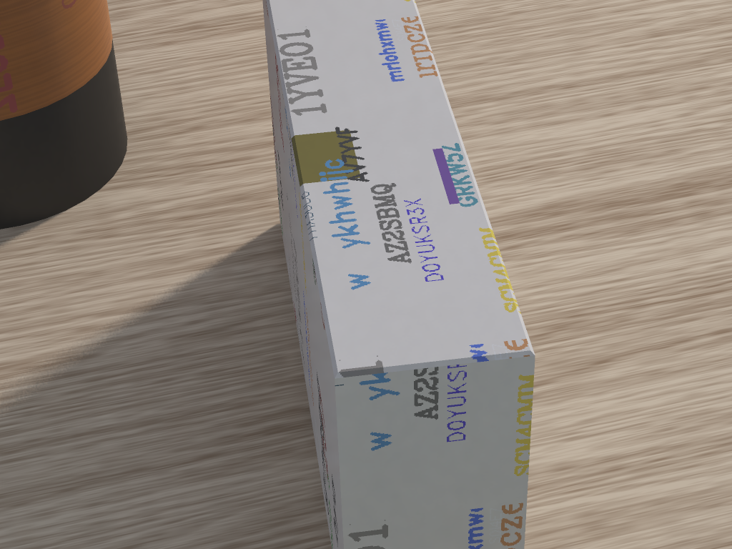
Give the depth of the point at [358, 378] relative to the camera.
(a) 23.2 in
(b) 11.7 in
(c) 5.9 in
b
Depth reading at the point at [458, 462]?
(a) 12.4 in
(b) 8.1 in
a
the depth at the point at [13, 53]?
(a) 9.1 in
(b) 2.4 in
(c) 17.8 in
(d) 4.6 in
c
camera to the point at [81, 43] distance pls
(a) 10.0 in
(b) 5.4 in
(c) 18.6 in
(d) 2.9 in
c
How far into the scene is the point at [186, 184], counting from the camera?
(a) 6.8 in
(b) 11.6 in
(c) 19.9 in
(d) 34.0 in
c
Give me the range from the camera to the point at [476, 344].
(a) 11.8 in
(b) 22.0 in
a
